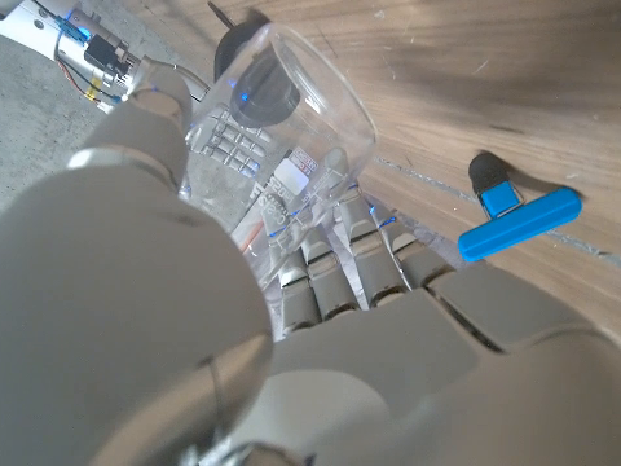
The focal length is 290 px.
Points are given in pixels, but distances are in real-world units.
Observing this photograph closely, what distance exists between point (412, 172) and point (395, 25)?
218 mm

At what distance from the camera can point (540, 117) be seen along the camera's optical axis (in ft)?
0.470

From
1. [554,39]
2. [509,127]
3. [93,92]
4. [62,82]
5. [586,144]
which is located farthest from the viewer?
[62,82]

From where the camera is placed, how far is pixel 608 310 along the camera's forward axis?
0.309 metres

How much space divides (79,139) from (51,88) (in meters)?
0.110

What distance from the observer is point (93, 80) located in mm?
391

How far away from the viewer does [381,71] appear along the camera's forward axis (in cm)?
21.2

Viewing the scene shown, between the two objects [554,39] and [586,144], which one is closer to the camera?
[554,39]

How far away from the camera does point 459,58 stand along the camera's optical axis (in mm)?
149

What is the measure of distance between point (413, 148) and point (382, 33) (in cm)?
13.6

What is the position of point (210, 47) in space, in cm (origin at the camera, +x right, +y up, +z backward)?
(-16.5, 28.7, -51.2)

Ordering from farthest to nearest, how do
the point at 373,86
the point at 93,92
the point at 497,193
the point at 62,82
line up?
the point at 62,82 > the point at 93,92 > the point at 373,86 > the point at 497,193

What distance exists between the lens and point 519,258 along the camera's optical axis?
36.3cm

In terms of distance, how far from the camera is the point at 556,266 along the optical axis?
0.978ft

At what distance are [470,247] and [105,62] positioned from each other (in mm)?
439

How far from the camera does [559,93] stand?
0.124m

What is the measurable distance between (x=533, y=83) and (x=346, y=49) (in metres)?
0.136

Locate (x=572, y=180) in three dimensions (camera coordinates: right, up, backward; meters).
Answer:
(0.164, 0.030, -0.167)

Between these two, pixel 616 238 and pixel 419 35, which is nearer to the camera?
pixel 419 35

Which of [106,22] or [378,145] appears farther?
[106,22]

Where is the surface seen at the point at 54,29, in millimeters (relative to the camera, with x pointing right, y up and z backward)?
(-281, 208, -355)

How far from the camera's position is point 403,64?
187mm

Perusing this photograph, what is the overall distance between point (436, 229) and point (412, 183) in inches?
7.61
